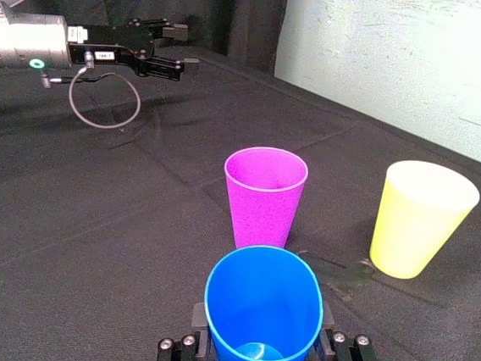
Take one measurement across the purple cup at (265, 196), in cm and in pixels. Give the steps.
True size ≈ 5.5 cm
Edges: (227, 197), (300, 196)
Size in the image = √((300 − 227)² + (197 − 196)²) = 73 px
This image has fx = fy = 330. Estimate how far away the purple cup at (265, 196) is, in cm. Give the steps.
Depth = focal length × true size / size in the image = 330 × 5.5 / 73 = 24.9 cm
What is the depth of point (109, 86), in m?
0.619
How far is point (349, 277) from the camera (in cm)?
27.8
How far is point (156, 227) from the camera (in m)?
0.320
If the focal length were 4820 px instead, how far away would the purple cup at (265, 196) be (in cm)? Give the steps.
Depth = focal length × true size / size in the image = 4820 × 5.5 / 73 = 363.2 cm
